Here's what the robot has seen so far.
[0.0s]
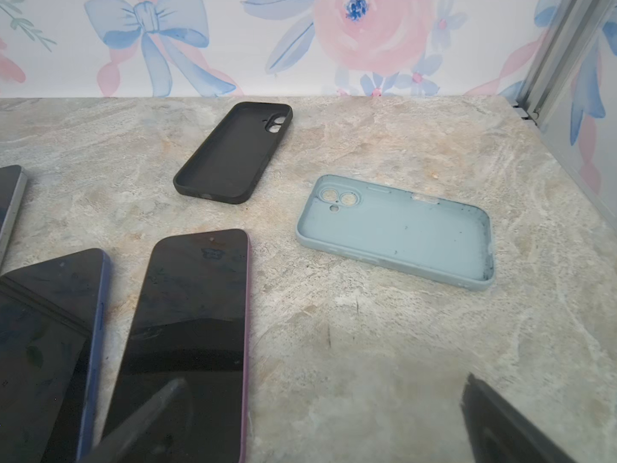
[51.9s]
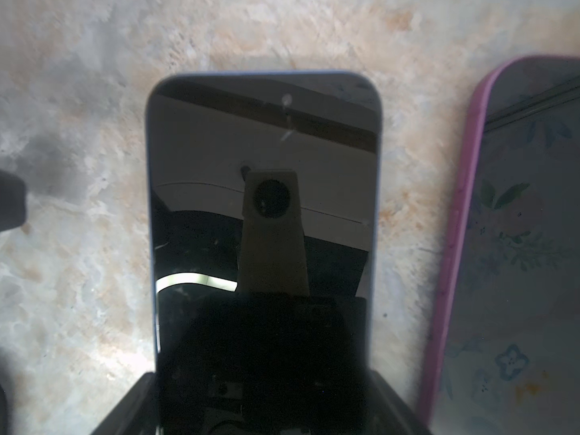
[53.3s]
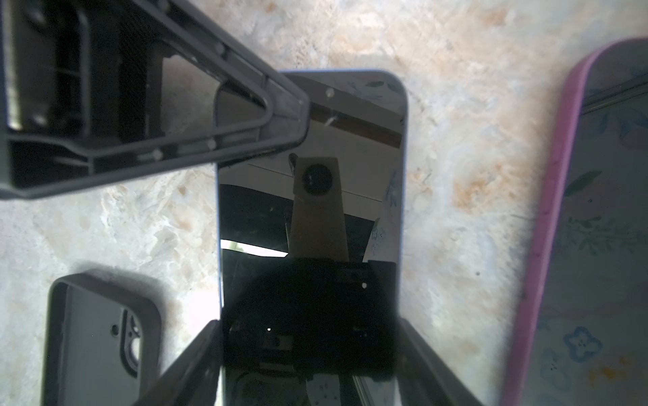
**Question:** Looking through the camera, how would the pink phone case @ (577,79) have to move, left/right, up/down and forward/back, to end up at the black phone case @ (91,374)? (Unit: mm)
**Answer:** left: 222 / down: 136 / forward: 63

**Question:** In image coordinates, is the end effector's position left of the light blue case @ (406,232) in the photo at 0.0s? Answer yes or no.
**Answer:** Yes.

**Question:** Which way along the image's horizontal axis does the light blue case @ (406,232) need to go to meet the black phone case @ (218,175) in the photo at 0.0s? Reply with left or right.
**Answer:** left

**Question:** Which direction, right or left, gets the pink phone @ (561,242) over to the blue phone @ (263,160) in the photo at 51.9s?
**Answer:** left

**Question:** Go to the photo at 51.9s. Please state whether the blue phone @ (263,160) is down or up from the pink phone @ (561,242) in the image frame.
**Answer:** up

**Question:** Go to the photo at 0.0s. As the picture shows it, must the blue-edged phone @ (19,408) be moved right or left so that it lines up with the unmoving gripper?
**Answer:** right

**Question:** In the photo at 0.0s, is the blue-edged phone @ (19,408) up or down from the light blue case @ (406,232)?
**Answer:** down

